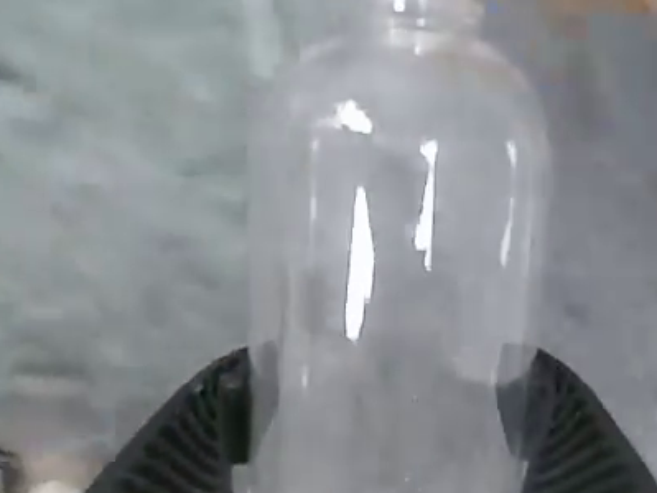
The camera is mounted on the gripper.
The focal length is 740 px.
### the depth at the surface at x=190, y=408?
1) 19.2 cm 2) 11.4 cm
2) 11.4 cm

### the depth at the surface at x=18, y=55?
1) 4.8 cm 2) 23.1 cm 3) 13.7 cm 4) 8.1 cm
2) 23.1 cm

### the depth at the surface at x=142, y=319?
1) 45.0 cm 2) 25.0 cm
2) 25.0 cm

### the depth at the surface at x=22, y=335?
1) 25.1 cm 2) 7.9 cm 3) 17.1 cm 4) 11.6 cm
1) 25.1 cm

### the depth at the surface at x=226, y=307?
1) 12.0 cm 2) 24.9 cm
2) 24.9 cm

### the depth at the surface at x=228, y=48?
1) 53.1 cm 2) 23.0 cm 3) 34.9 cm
2) 23.0 cm

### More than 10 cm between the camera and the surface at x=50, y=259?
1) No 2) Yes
2) Yes

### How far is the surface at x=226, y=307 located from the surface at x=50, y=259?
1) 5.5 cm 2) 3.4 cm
1) 5.5 cm

